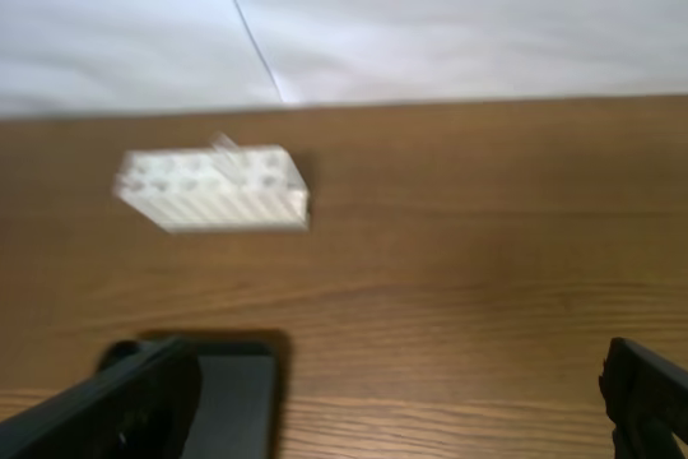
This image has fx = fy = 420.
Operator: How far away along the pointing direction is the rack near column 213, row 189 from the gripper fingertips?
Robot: 32.7 cm
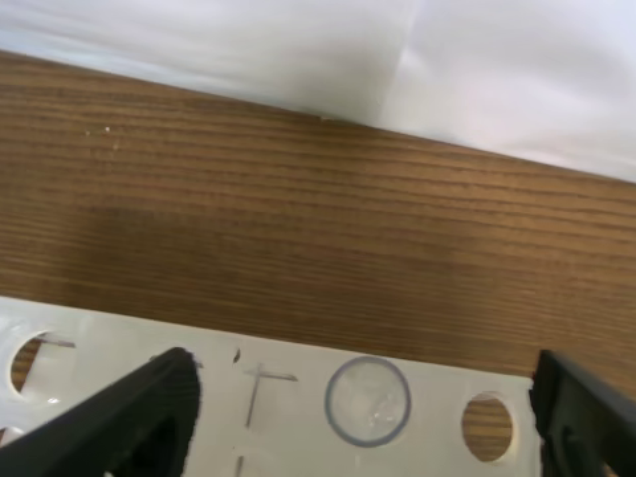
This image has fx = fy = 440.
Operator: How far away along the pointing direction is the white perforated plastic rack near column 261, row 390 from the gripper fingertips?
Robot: 6.9 cm
